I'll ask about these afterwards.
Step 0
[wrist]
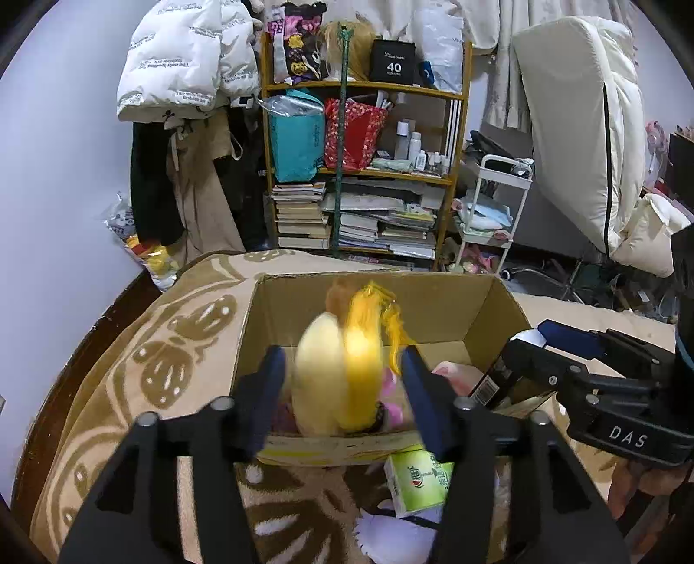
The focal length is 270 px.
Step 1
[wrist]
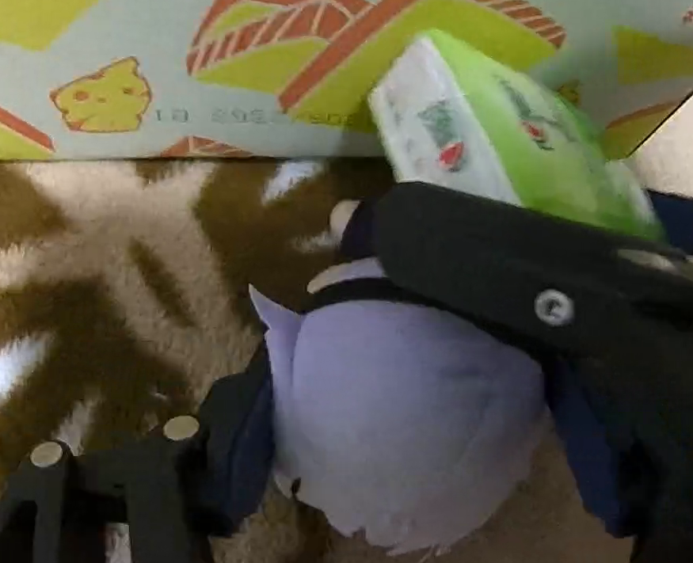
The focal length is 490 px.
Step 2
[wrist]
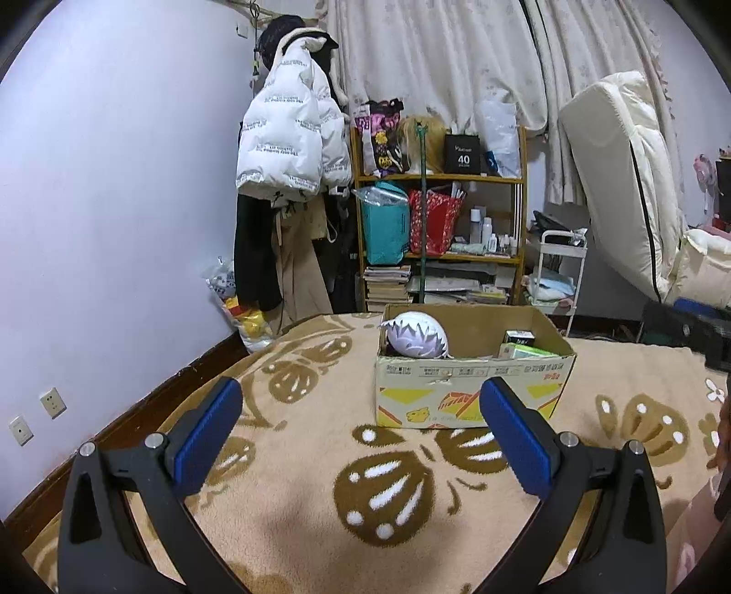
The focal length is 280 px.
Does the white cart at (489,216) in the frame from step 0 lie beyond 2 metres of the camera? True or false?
false

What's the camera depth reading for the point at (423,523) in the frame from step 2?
0.208 metres or so.

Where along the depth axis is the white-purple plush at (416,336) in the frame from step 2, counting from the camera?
0.267 metres.

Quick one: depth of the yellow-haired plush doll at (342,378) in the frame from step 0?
It's about 0.131 metres away.

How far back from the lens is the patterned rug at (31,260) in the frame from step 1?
Roughly 0.116 metres from the viewpoint.

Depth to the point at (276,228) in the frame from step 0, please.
Roughly 1.038 metres.

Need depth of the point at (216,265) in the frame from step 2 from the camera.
About 1.129 metres from the camera.

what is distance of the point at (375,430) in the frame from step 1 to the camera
I'd estimate 0.087 metres.

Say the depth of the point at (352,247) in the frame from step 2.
Somewhere near 1.271 metres.

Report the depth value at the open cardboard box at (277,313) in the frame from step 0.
0.262 metres or so.

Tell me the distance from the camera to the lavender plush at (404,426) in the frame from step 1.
0.086 metres from the camera.

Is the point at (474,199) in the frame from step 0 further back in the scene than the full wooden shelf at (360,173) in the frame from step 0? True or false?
false

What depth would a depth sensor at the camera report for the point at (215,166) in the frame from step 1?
Estimated at 0.140 metres.

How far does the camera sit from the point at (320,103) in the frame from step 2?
I'd estimate 0.862 metres.

